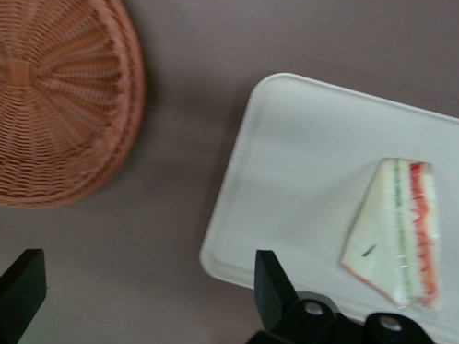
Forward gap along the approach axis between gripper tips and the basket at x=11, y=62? 25.2 centimeters.
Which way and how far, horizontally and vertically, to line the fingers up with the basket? 17.3 centimeters left; 9.9 centimeters up.
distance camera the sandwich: 38.7 centimeters.
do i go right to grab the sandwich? Yep.
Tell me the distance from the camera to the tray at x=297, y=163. 39.8 centimeters.
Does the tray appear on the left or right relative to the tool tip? Right.
